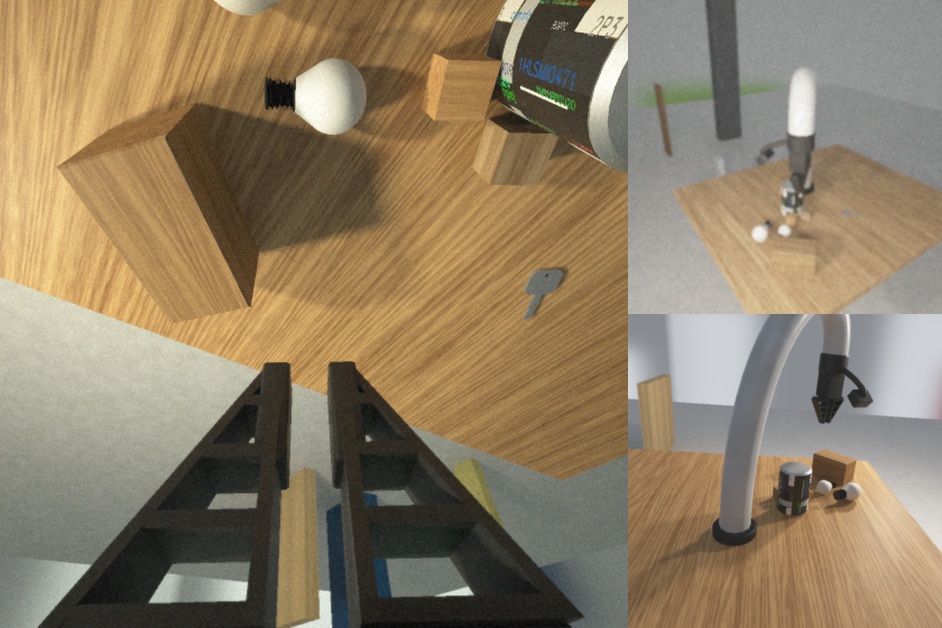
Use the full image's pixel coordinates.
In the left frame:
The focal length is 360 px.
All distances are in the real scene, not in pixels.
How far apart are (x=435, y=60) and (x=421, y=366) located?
28.6cm

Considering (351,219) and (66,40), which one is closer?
(66,40)

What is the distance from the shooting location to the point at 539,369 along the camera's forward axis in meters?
0.409

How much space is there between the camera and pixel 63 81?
0.212m

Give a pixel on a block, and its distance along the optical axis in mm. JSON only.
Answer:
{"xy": [460, 87], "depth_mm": 195}

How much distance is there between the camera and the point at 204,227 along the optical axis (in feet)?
0.664

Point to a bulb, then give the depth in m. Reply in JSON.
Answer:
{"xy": [322, 95], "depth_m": 0.190}

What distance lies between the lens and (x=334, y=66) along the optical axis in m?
0.188

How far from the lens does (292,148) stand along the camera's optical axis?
24.1 cm

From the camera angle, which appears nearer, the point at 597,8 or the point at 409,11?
the point at 597,8

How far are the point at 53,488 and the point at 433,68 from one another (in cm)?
291.2

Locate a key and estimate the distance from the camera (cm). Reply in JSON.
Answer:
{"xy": [540, 286], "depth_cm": 32.2}

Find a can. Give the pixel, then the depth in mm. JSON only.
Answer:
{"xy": [567, 70], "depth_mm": 143}

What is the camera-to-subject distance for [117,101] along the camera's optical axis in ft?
0.721

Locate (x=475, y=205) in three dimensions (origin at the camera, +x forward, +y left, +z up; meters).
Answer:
(0.272, -0.122, 0.082)

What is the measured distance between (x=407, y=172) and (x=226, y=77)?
132 mm

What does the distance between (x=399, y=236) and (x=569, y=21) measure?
15.8 centimetres

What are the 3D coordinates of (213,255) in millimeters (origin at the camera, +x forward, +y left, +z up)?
(215, 60, 35)

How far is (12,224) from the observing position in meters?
0.272

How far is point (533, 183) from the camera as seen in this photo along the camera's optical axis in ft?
0.754

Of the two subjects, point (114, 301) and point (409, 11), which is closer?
point (409, 11)
